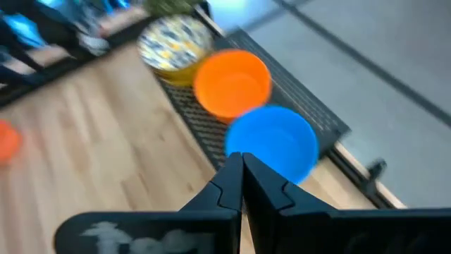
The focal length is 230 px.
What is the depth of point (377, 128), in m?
1.412
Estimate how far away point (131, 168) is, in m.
0.521
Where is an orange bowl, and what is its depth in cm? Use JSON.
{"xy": [232, 81], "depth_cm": 40.6}
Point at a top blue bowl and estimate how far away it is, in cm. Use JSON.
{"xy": [271, 133], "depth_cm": 35.1}
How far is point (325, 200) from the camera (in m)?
0.445
